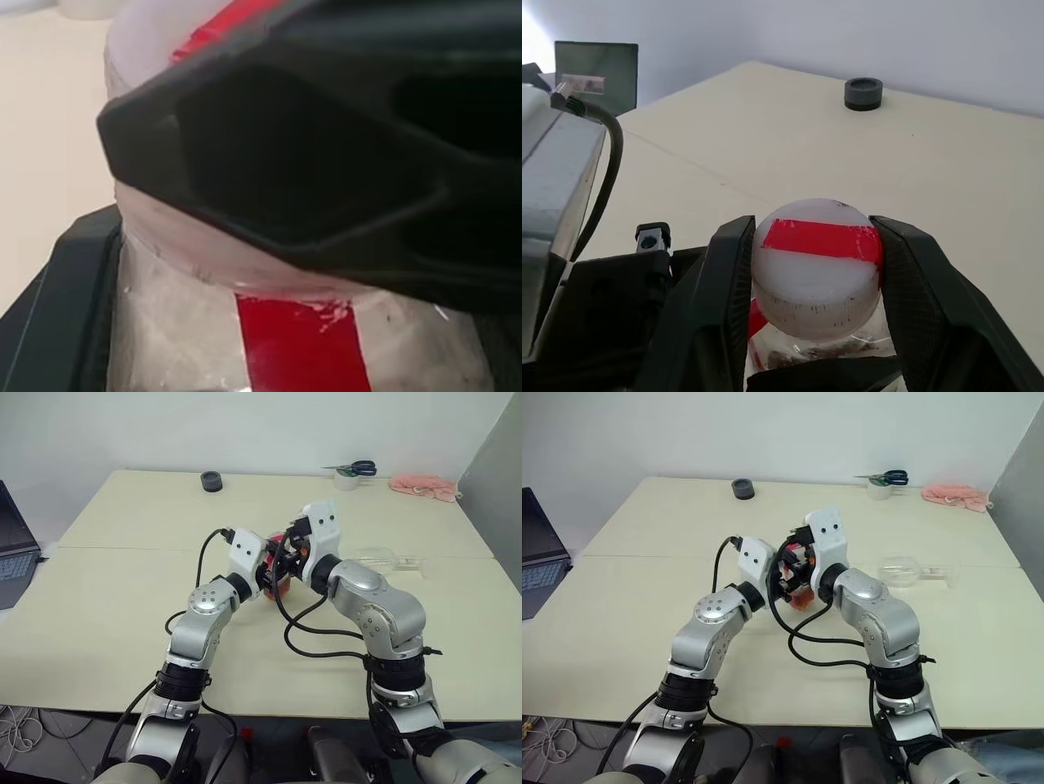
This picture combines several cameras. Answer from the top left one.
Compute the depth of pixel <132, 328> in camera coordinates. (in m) 0.067 m
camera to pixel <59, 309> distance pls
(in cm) 6.6 cm
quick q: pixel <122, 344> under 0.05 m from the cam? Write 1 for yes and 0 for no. 0
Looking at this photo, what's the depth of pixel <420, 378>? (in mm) 63 mm
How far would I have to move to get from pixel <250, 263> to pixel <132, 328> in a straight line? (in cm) 1.6 cm
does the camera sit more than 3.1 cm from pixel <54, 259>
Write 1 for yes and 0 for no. 1
